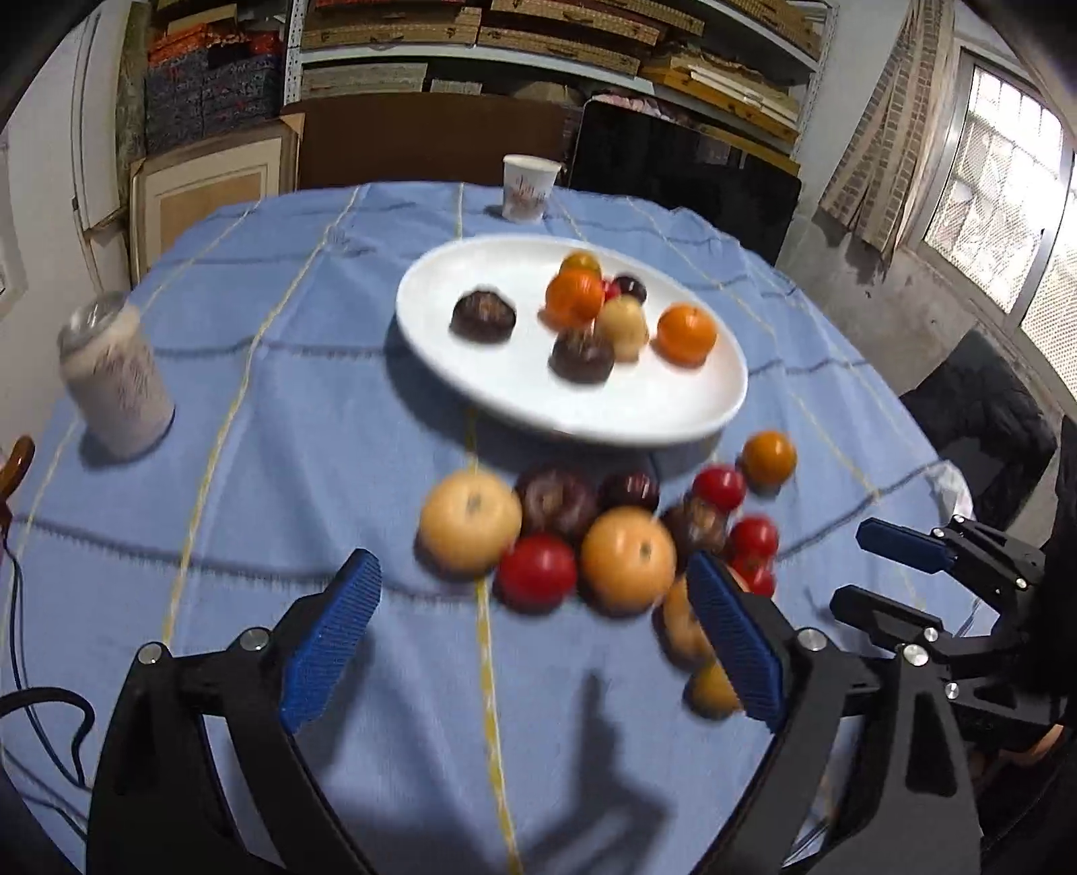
Is the red tomato @ (536, 572) too wide to grasp if the fingers open to 2 in? Yes or no?
Answer:
no
Which is it for the red tomato @ (536, 572) to reach the paper cup: farther from the camera, or closer to it?
Answer:
farther
Which is true of the white plate @ (652, 402) compared with the red tomato @ (536, 572): it is farther from the camera, or it is closer to the camera?
Answer:
farther
On screen, must the red tomato @ (536, 572) move down or up to reach the paper cup?
Answer:
up
Which way in the image, up or down, should the robot move the red tomato @ (536, 572) to put it at the white plate @ (652, 402)?
Answer:
up
